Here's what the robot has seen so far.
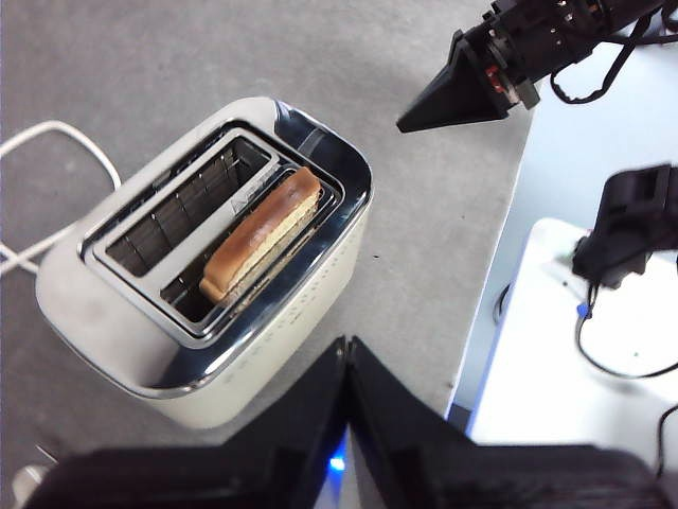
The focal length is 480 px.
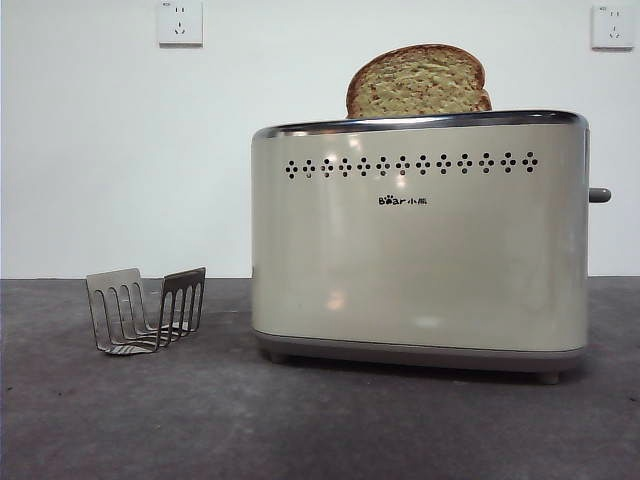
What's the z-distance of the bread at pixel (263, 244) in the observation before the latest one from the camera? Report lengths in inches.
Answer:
13.0 inches.
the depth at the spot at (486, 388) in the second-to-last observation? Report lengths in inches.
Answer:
19.8 inches.
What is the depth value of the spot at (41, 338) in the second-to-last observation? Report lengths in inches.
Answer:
19.0 inches.
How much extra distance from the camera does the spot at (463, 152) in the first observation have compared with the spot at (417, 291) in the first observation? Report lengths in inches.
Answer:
3.8 inches.
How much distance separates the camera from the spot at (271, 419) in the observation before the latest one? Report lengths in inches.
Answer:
3.4 inches.
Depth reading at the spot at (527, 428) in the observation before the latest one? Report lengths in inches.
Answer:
19.3 inches.
